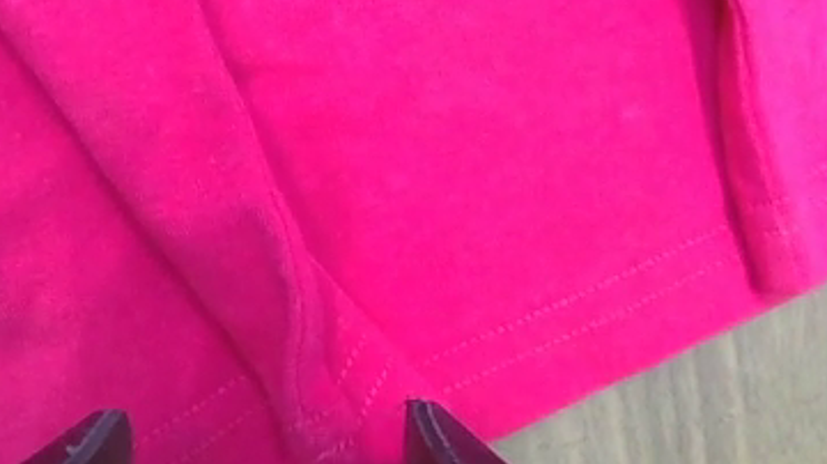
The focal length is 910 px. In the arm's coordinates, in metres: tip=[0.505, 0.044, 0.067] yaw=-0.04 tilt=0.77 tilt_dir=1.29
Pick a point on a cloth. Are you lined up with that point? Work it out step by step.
Cloth: at (258, 97)
Spot straight below the gripper: (239, 389)
Gap right in the image ≈ 0.005 m
Gap up in the image ≈ 0.055 m
Image right, in the arm's axes = (cos(yaw), sin(yaw)) = (cos(-0.04), sin(-0.04)) = (0.999, -0.040)
Image up, in the arm's axes = (-sin(yaw), cos(yaw)) = (0.040, 0.999)
Move = gap right * image right + gap up * image up = 0.005 * (0.999, -0.040) + 0.055 * (0.040, 0.999) = (0.007, 0.055) m
New position = tip + move = (0.505, 0.044) + (0.007, 0.055) = (0.512, 0.099) m
Length of the move = sqrt(0.007^2 + 0.055^2) = 0.055 m
Lined up (within 0.02 m)? 0.055 >= 0.02, so no
